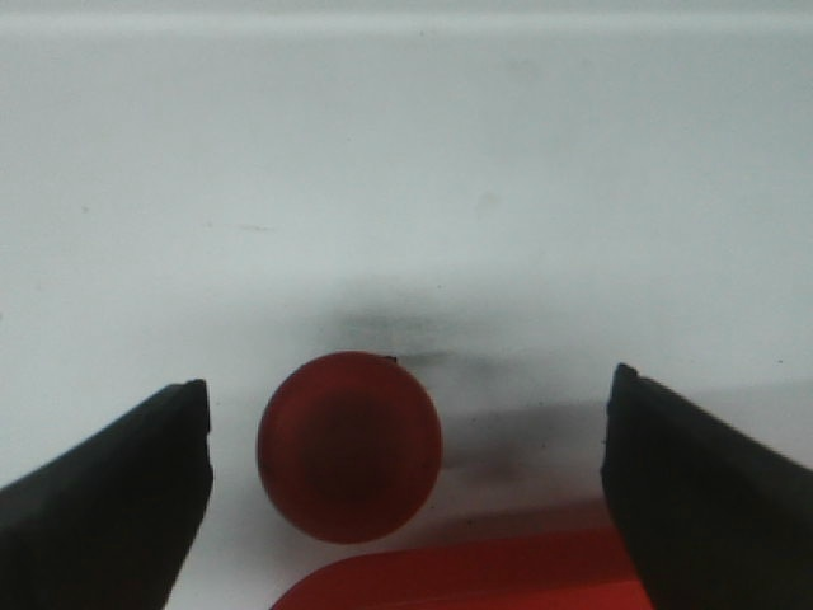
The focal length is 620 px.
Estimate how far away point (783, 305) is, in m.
0.226
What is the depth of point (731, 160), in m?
0.234
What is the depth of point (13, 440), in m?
0.197
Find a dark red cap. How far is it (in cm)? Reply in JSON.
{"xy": [349, 445], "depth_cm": 13.1}
